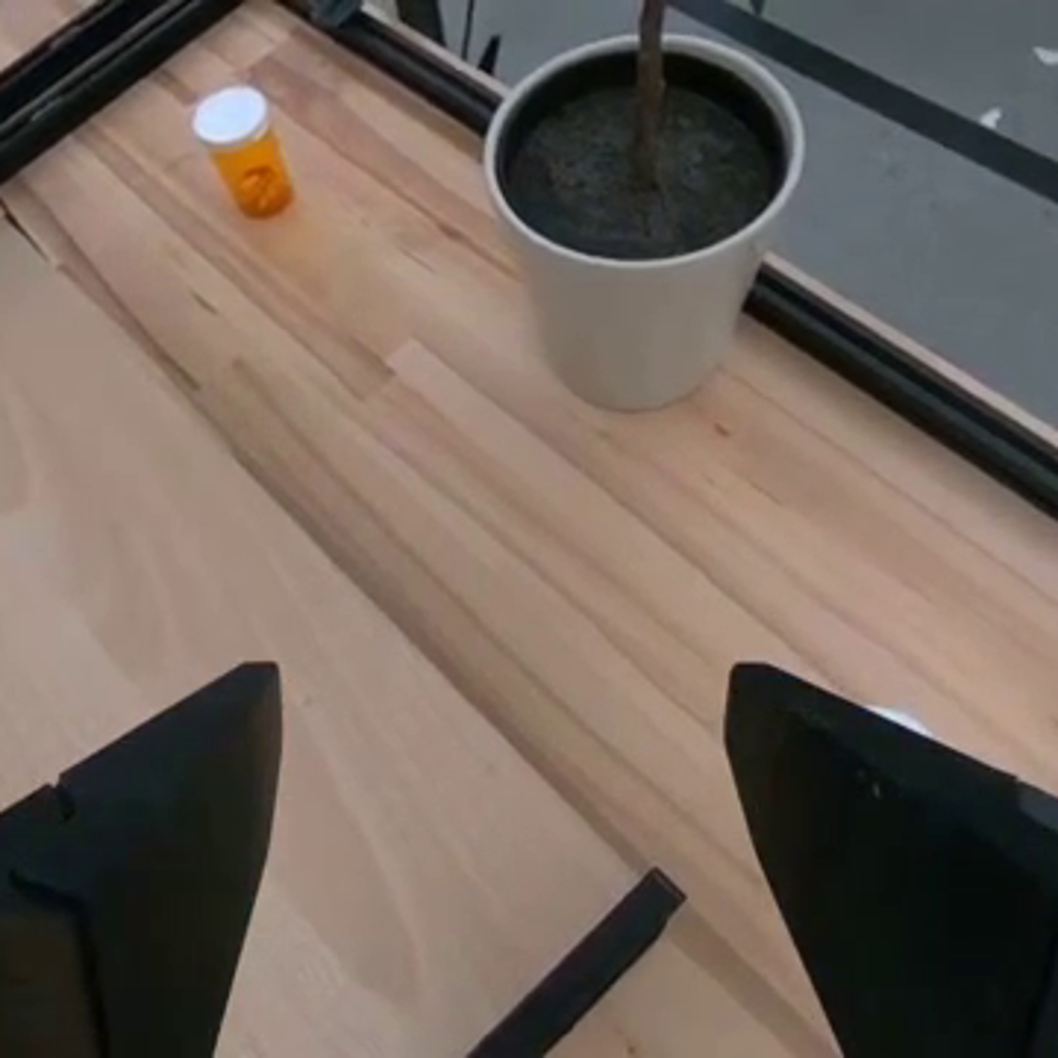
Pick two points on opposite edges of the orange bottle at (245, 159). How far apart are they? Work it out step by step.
Actual span ≈ 7.4 cm
Edges: (223, 93), (264, 215)
Span in pixels = √((264 - 223)² + (215 - 93)²) = 129 px
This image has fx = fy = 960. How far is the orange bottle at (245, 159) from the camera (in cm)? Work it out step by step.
Depth = focal length · actual span / span in pixels = 960 · 7.4 / 129 = 55.1 cm
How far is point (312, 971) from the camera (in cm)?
27.7
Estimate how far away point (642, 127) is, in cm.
39.0
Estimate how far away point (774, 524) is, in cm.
46.8
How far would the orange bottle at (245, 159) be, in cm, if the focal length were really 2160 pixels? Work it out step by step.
Depth = focal length · actual span / span in pixels = 2160 · 7.4 / 129 = 123.9 cm
